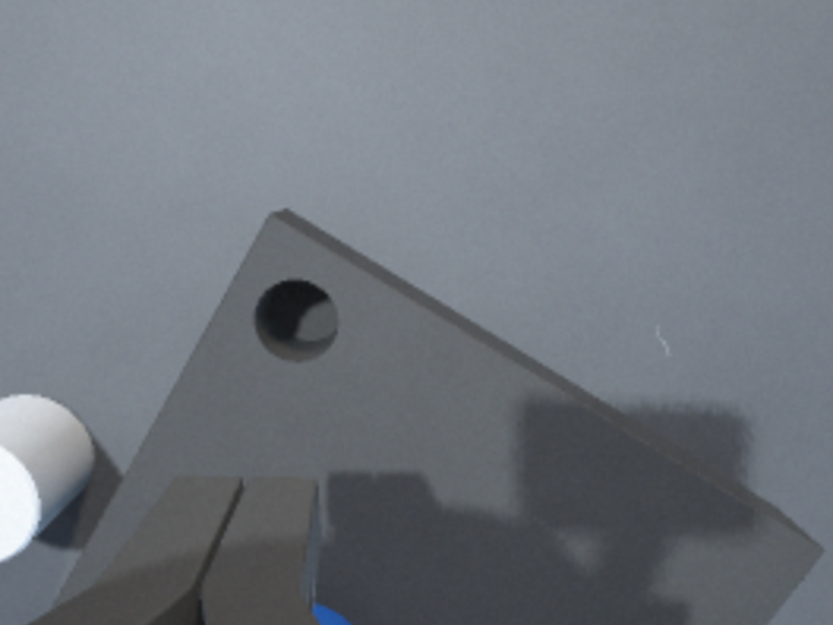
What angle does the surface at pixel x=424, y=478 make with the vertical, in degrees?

~90°

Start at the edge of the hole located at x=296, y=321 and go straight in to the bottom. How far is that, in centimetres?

~2.3 cm

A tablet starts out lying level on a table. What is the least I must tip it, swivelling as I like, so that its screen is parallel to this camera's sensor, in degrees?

~10°

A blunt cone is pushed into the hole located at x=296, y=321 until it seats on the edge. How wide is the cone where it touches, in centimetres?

~1.8 cm

